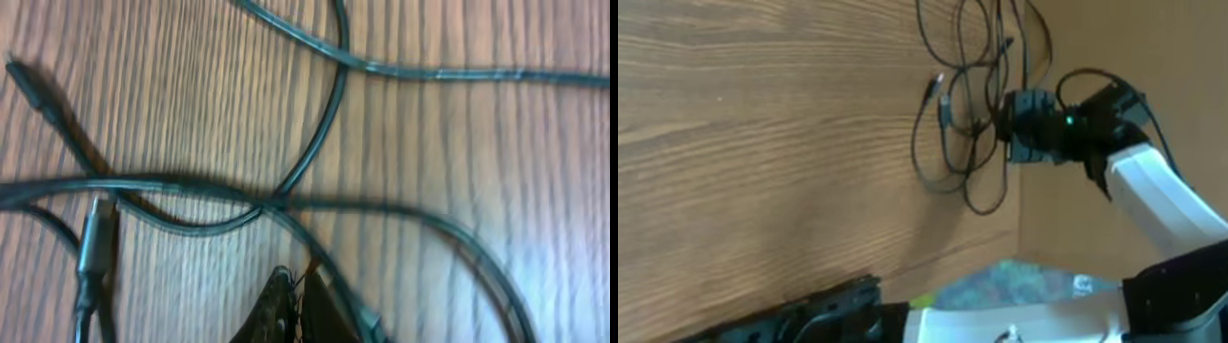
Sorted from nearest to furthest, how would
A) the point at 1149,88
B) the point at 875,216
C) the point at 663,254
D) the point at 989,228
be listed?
the point at 663,254, the point at 875,216, the point at 1149,88, the point at 989,228

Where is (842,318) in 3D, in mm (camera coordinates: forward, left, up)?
(563, 78, -141)

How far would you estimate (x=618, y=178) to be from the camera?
48.2 cm

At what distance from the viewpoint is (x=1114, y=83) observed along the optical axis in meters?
0.78

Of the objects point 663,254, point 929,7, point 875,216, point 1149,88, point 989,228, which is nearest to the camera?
point 663,254

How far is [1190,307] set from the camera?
470 millimetres

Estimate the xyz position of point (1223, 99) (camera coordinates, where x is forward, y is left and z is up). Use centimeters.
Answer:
(87.8, -42.7, 10.4)

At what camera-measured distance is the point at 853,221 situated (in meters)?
0.72

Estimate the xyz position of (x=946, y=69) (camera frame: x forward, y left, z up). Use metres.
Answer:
(0.854, -0.031, 0.146)

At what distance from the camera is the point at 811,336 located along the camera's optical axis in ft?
1.84

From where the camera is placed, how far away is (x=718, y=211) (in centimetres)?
56.7

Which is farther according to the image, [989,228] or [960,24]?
[989,228]

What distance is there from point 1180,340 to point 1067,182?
1.846ft

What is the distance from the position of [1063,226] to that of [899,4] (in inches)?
19.37

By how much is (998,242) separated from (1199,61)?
1.362 feet

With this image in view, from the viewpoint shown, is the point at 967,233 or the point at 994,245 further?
the point at 994,245

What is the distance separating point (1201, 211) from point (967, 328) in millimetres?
246

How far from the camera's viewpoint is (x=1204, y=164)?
900 millimetres

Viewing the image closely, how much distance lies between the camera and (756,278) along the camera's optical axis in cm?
61.3

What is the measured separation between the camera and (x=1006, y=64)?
1.00 meters

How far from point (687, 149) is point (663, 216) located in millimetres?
65

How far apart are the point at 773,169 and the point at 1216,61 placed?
2.137ft

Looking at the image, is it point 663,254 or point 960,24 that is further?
point 960,24
